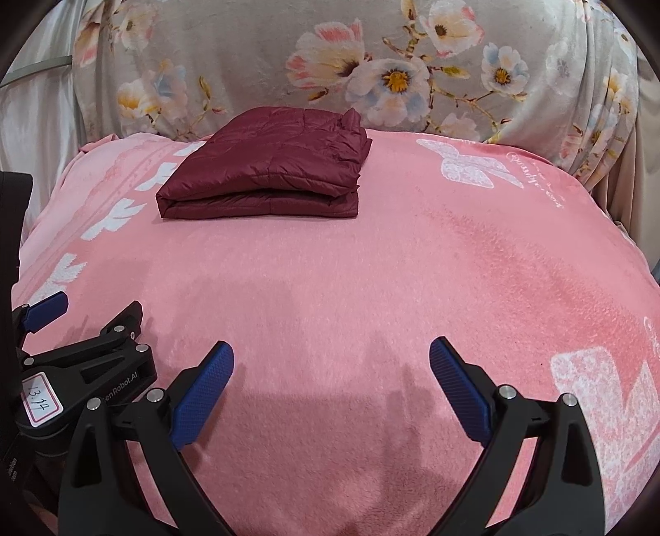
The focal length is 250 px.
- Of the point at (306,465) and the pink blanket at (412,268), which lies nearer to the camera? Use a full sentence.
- For the point at (306,465) versus the pink blanket at (412,268), closer to the camera is the point at (306,465).
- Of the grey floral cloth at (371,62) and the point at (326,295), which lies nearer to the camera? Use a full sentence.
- For the grey floral cloth at (371,62) versus the point at (326,295), closer to the camera is the point at (326,295).
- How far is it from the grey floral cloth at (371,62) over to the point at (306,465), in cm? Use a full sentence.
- The segment joining the grey floral cloth at (371,62) and the point at (306,465) has a length of 67 centimeters.
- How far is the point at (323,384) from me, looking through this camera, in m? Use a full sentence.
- The point at (323,384) is at a depth of 0.13 meters.
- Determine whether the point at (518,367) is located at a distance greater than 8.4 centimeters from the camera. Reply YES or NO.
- YES
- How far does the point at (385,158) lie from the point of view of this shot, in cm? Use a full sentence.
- The point at (385,158) appears at a camera distance of 42 centimeters.
